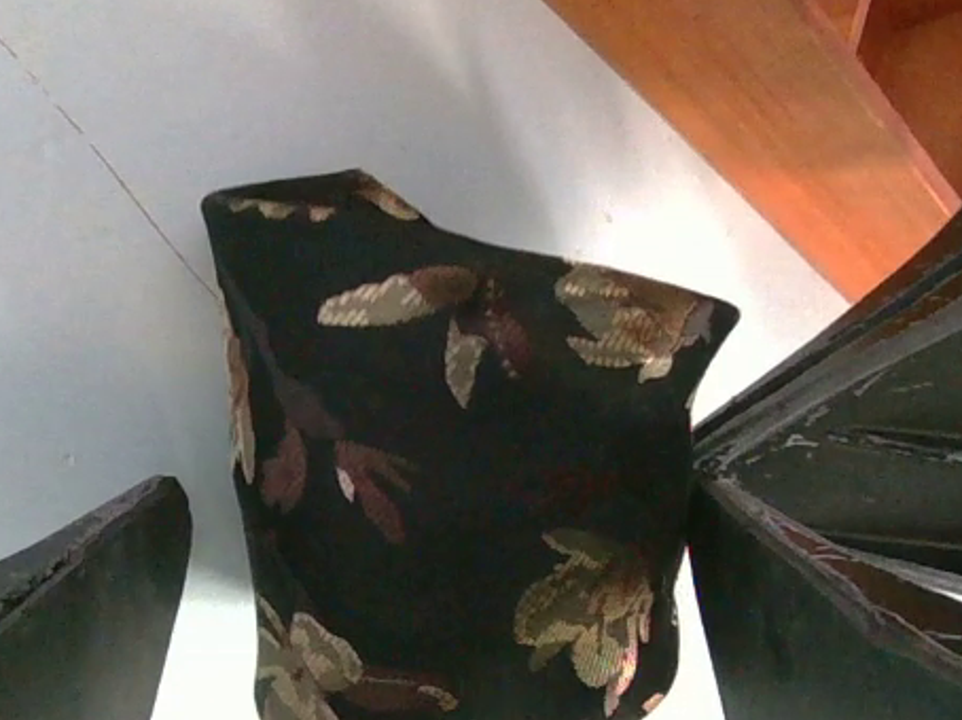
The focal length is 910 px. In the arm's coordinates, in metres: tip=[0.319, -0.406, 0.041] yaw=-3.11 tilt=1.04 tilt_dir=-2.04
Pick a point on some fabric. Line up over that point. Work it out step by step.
Fabric: pixel (467, 373)
Where the gripper would land: (430, 499)
Error right in the image ~ -0.013 m, after correcting for the viewing angle (in raw pixels, the point is right of the landing spot)
Error up in the image ~ 0.020 m
Image right, in the arm's axes = (cos(yaw), sin(yaw)) = (cos(-3.11), sin(-3.11)) = (-1.000, -0.032)
Image up, in the arm's axes = (-sin(yaw), cos(yaw)) = (0.032, -1.000)
Move = error right * image right + error up * image up = -0.013 * (-1.000, -0.032) + 0.020 * (0.032, -1.000) = (0.014, -0.020) m
New position = tip + move = (0.319, -0.406) + (0.014, -0.020) = (0.333, -0.426) m
Length of the move = sqrt(0.014**2 + (-0.020)**2) = 0.024 m
Already lined up (within 0.02 m)? 0.024 >= 0.02, so no
